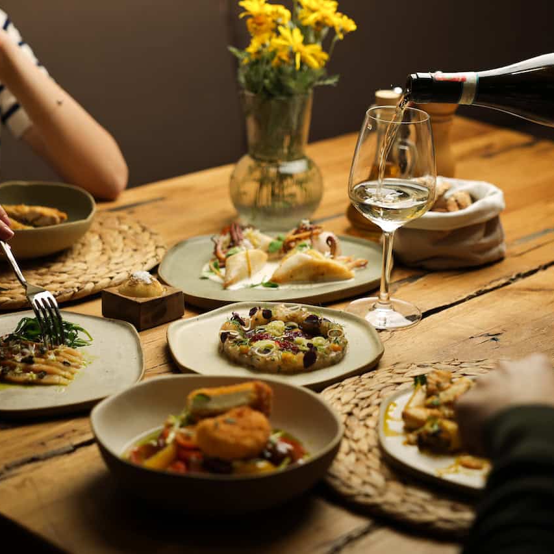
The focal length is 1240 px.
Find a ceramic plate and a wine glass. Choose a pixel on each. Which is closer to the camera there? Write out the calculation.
Ceramic plate: pixel (434, 465), depth: about 104.2 cm
Wine glass: pixel (392, 194), depth: about 131.9 cm
Compare the depths: 104.2 < 131.9
Closer: ceramic plate
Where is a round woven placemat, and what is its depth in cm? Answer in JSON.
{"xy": [451, 506], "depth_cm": 100.4}
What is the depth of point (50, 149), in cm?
183.4
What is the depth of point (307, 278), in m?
1.45
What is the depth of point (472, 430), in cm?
98.1
